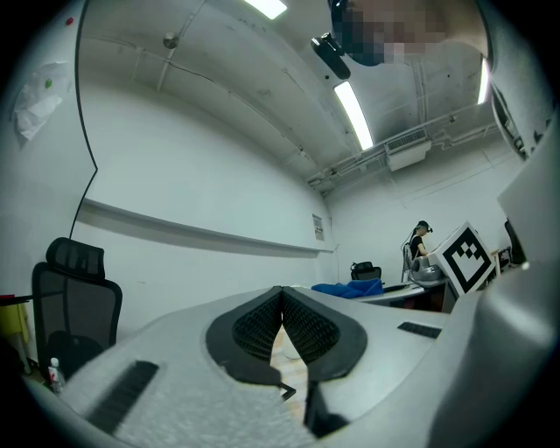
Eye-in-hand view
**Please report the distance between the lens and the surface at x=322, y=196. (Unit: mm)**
about 3431 mm

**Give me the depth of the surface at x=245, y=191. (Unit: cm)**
about 154.0 cm

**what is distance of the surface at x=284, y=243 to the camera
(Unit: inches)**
about 69.2 in

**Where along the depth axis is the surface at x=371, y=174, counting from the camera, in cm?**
about 270.9 cm

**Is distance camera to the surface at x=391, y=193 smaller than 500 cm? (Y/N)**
Y

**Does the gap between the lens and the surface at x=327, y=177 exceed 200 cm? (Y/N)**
Y

